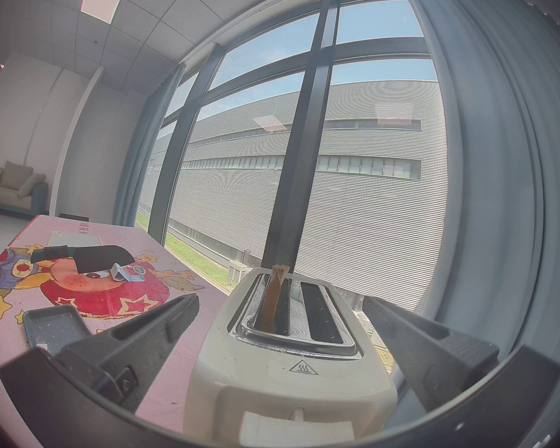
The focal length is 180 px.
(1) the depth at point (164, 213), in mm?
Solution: 1584
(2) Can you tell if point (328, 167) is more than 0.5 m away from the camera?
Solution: yes
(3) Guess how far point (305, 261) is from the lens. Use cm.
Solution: 70.4
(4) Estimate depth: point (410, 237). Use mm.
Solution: 495
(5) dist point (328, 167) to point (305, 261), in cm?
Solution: 39.7
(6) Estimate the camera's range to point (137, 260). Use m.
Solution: 0.490
